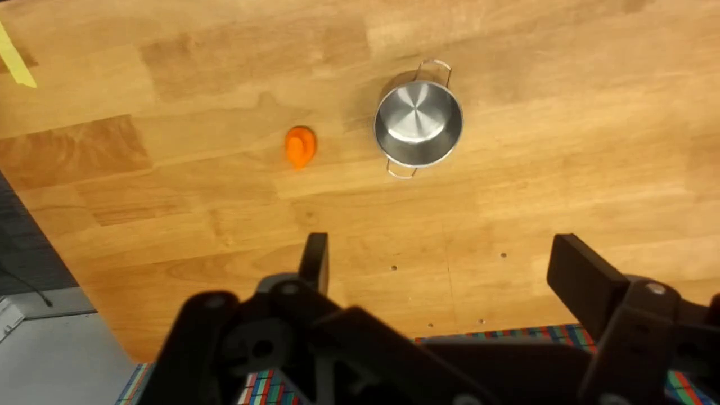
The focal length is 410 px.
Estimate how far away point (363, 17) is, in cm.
44.8
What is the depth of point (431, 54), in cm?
46.1
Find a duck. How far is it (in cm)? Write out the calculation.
Pixel: (299, 147)
Edge pixels: (300, 126), (300, 169)
Size in the image = 169 − 126 = 43 px
True size ≈ 5.3 cm
Distance = focal length × true size ÷ size in the image = 410 × 5.3 ÷ 43 = 50.5 cm
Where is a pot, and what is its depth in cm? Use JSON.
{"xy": [416, 152], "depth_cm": 48.9}
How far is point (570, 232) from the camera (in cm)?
56.2
